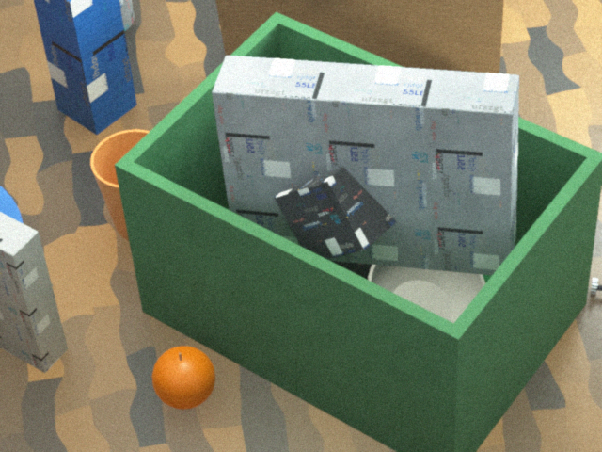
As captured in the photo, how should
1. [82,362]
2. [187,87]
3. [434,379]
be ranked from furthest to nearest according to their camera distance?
[187,87] → [82,362] → [434,379]

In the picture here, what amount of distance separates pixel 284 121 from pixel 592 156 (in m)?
0.30

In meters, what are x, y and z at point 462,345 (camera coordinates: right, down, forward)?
(0.138, 0.102, 1.380)

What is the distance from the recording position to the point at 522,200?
62.89 inches

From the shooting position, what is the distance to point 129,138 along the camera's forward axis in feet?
5.68

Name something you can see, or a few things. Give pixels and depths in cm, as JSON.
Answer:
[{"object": "box", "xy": [387, 144], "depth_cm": 141.7}]

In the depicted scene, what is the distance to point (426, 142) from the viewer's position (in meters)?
1.41

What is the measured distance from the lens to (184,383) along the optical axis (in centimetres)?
156.1

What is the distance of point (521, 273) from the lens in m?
1.44

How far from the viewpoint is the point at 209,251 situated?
4.995ft

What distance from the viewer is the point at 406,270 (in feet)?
5.14

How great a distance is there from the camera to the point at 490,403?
1.52 metres

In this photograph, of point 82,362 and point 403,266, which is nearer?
point 403,266

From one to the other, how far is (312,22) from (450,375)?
1.809ft

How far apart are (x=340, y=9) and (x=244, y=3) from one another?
0.352 ft

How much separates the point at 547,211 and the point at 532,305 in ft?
0.33

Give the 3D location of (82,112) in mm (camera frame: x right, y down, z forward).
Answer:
(-252, -130, 1856)

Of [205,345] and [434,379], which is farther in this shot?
[205,345]
